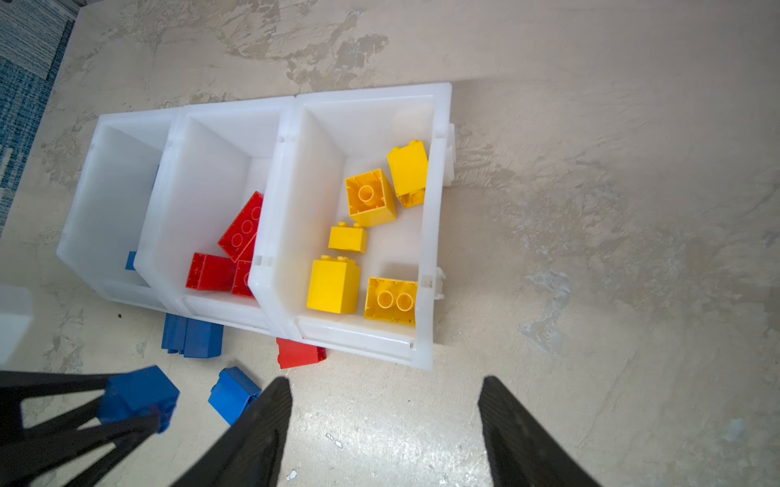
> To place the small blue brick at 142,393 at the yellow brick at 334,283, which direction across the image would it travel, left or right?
right
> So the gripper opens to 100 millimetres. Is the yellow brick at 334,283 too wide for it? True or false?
false
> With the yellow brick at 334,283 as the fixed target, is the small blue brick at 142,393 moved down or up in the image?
up
